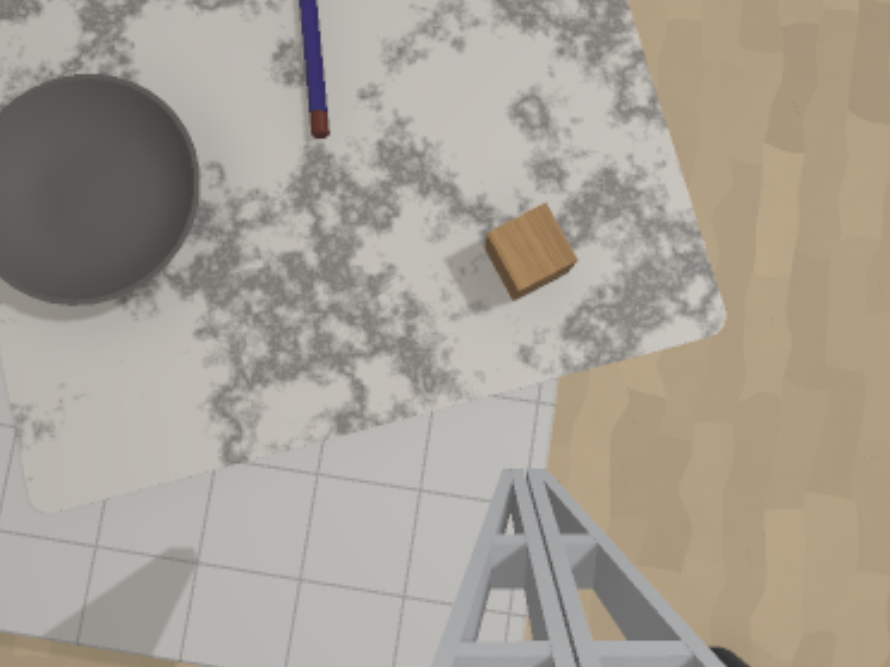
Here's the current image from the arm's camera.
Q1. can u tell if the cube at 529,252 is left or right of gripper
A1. right

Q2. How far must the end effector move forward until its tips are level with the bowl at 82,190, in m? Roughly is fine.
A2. 0.25 metres

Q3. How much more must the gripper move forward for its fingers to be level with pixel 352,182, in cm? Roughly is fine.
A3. 25 centimetres

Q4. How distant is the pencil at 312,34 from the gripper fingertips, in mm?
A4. 307 millimetres

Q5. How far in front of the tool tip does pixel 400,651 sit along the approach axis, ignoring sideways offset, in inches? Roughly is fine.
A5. 6 inches

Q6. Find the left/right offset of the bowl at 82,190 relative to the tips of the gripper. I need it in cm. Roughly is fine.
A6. left by 21 centimetres

